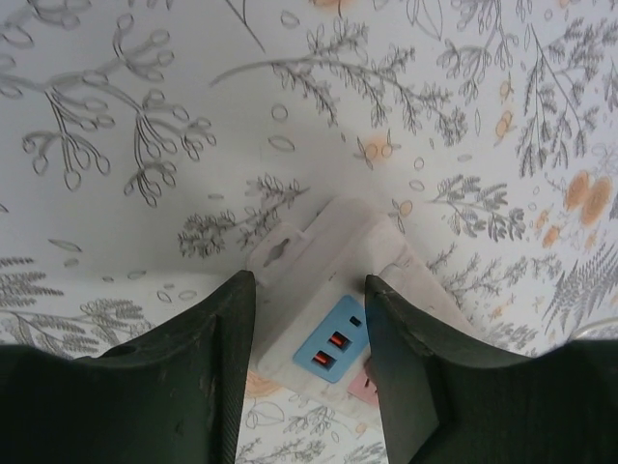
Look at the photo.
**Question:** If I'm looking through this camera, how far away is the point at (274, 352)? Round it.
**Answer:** 5 inches.

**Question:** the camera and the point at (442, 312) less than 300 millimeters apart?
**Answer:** Yes.

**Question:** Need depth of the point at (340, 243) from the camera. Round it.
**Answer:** 6 inches.

